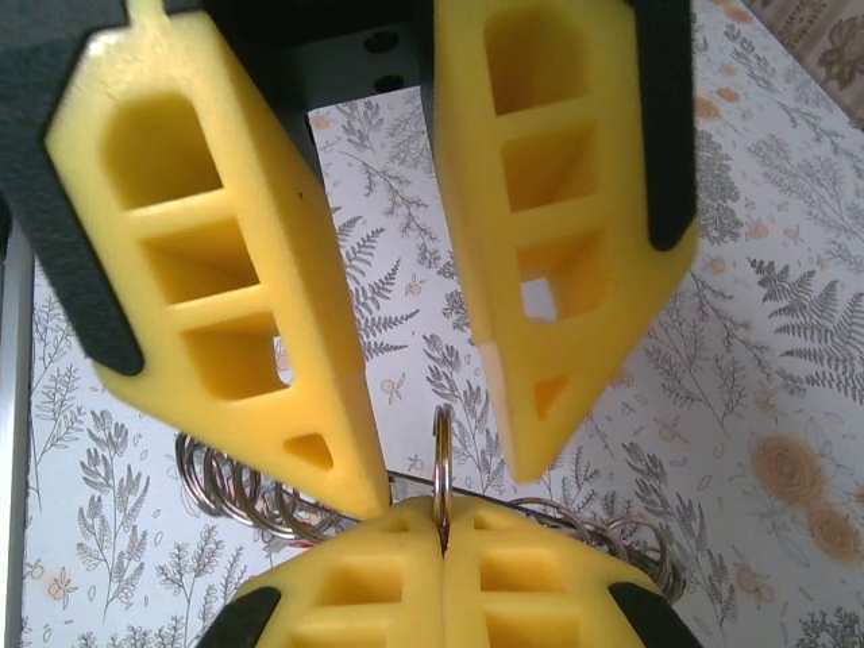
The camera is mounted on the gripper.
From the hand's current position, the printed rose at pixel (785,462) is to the right.
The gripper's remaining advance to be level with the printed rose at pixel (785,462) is 0.19 metres.
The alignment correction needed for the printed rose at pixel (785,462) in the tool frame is 0.22 metres to the right and 0.15 metres down.
